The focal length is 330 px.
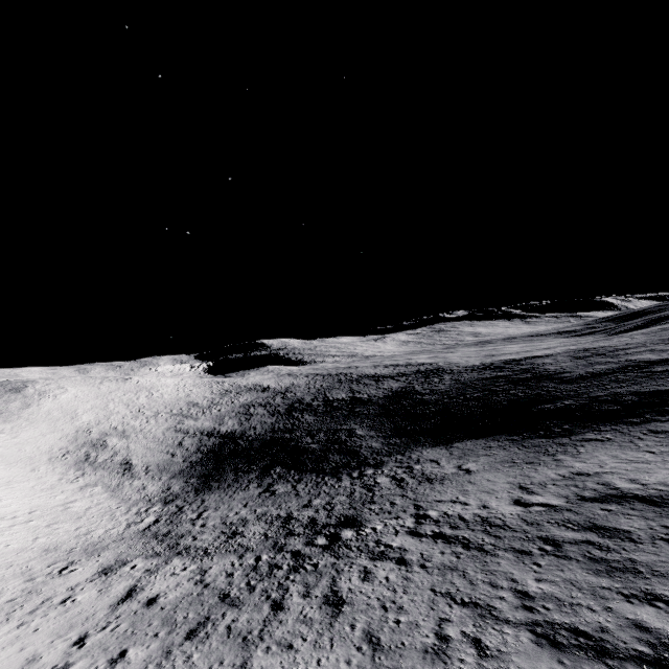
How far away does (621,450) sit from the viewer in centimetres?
1855

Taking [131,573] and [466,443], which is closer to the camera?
[131,573]

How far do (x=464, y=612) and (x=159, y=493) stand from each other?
40.6 meters

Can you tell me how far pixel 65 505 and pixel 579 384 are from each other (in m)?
56.0

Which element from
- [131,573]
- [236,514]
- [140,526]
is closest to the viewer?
[131,573]

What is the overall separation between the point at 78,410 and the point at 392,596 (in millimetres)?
73559

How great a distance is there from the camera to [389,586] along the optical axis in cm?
1111

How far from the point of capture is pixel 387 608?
388 inches

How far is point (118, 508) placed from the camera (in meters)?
35.3

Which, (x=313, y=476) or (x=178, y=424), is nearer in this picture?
(x=313, y=476)

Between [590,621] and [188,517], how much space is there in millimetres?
30115

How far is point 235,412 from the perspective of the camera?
6844 centimetres

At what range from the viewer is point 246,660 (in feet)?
29.2

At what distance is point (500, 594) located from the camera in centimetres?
931

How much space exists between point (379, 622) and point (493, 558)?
461 cm

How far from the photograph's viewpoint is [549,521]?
1301cm

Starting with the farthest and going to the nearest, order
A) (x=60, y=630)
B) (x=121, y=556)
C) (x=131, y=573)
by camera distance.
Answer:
(x=121, y=556) → (x=131, y=573) → (x=60, y=630)

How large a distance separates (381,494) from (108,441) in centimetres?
5159

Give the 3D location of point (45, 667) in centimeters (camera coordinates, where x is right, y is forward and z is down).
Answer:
(-899, 1041, 1036)

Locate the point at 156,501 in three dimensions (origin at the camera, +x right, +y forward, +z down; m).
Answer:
(-19.80, 37.16, 18.52)

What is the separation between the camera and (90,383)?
77438 millimetres

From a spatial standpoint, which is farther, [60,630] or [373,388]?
[373,388]

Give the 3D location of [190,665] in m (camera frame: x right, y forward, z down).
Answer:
(-3.94, 9.18, 9.08)
